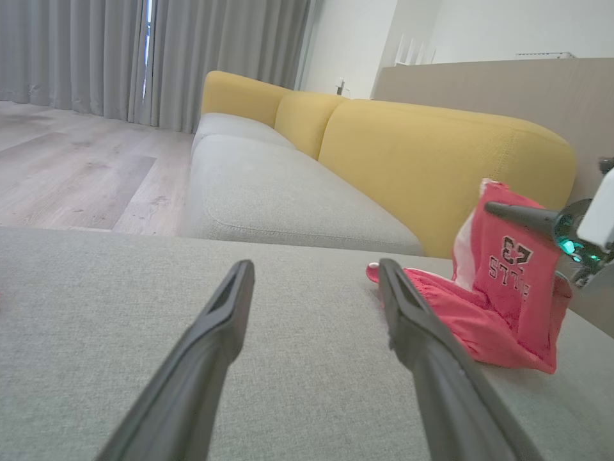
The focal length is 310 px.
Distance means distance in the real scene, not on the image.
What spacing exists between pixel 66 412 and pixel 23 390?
1.26 inches

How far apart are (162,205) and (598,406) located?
156.8 centimetres

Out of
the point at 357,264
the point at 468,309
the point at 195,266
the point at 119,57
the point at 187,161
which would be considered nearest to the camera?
the point at 468,309

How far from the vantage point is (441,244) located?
2.641 ft

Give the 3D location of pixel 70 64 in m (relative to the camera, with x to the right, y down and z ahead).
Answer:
(-2.224, -1.559, 2.951)

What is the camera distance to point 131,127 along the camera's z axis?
300.1 cm

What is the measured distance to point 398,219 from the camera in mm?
973

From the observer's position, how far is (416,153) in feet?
3.088

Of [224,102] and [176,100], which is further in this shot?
[176,100]

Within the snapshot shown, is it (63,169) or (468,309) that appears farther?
(63,169)

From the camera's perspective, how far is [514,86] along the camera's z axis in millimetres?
1006

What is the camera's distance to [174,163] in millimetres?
2207

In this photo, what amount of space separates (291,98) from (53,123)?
6.133ft

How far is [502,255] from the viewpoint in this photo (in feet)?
1.058

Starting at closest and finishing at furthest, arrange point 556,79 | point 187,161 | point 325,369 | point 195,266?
1. point 325,369
2. point 195,266
3. point 556,79
4. point 187,161

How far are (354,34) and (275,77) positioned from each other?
1491mm

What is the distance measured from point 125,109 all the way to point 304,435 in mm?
3796

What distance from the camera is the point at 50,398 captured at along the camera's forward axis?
0.178m

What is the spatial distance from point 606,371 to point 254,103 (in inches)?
109.20

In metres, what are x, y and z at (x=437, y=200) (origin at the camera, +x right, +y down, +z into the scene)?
(0.350, -0.079, 0.830)

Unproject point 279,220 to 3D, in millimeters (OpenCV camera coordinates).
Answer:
(-56, -20, 655)

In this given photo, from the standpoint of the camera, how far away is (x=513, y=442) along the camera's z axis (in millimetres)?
48

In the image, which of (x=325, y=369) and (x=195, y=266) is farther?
(x=195, y=266)
